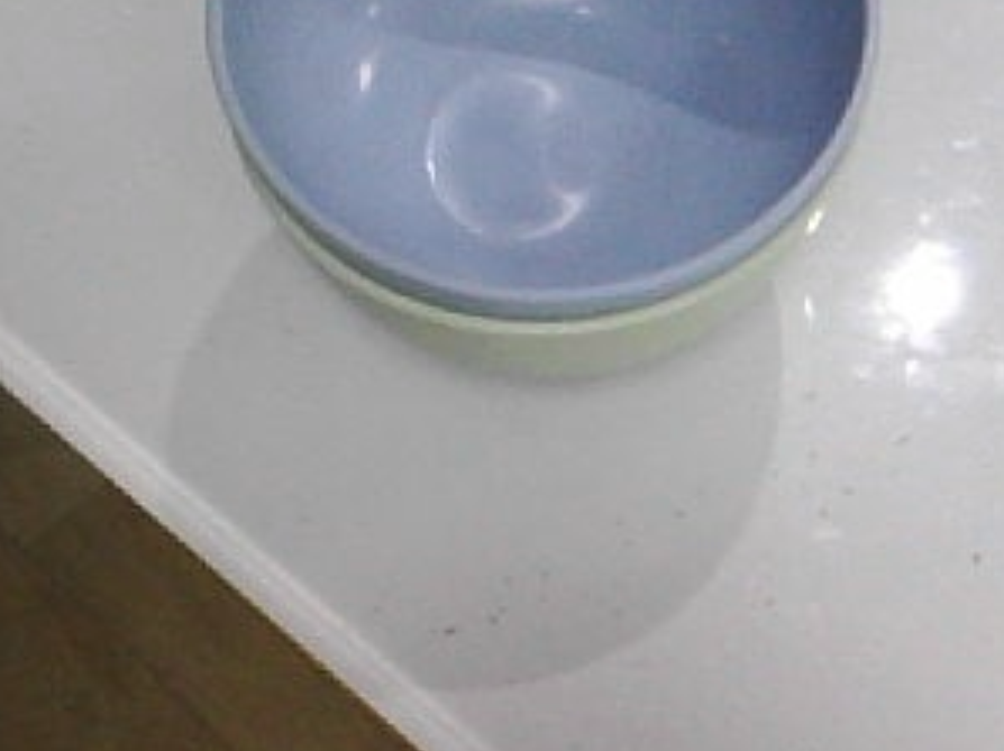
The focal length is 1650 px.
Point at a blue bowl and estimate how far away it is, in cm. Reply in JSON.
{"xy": [544, 38], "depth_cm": 39.5}
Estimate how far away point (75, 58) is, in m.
0.42
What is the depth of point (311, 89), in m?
0.37
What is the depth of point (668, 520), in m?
0.37
